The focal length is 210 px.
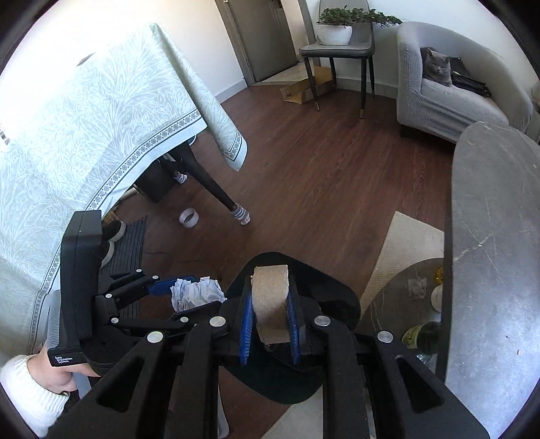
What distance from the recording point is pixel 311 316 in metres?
0.085

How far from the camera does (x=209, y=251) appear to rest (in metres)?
0.772

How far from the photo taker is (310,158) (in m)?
0.917

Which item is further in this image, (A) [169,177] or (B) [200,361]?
(A) [169,177]

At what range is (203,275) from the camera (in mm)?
720

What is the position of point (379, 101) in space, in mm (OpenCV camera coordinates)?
(784, -900, 1117)

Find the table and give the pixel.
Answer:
[84, 135]

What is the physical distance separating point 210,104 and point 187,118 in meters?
0.064

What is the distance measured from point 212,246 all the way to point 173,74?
2.028 ft

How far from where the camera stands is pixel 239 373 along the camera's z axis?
28.4 cm

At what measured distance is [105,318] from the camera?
0.114m

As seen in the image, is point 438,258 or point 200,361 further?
point 438,258

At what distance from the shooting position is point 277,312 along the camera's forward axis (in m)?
0.100

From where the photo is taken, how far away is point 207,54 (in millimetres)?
1338

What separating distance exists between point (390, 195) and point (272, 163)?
0.554 metres

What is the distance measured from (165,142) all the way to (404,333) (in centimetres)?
64.5

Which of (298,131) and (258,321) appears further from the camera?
(298,131)

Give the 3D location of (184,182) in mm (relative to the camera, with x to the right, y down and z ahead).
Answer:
(-479, -253, 1081)
